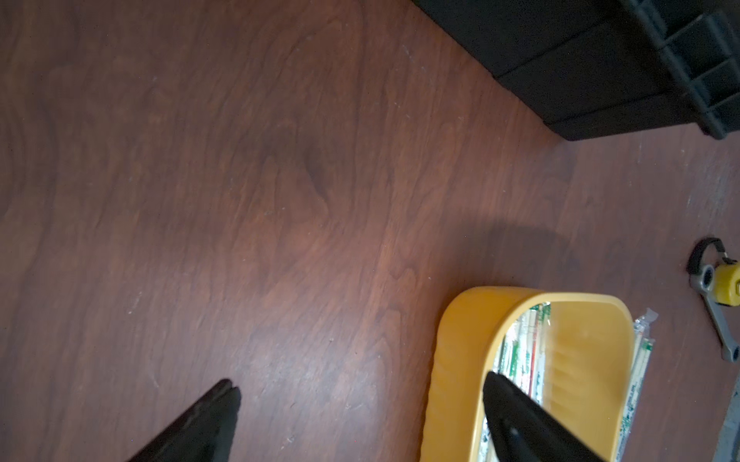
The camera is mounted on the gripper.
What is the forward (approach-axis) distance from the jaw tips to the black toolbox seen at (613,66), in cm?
12.4 centimeters forward.
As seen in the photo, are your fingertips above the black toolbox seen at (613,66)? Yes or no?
No.
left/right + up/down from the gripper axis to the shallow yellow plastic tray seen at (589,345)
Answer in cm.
20.6 centimeters right, then 10.4 centimeters down.
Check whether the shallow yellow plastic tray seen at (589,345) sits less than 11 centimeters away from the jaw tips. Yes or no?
No.
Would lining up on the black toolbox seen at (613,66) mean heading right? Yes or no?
Yes.
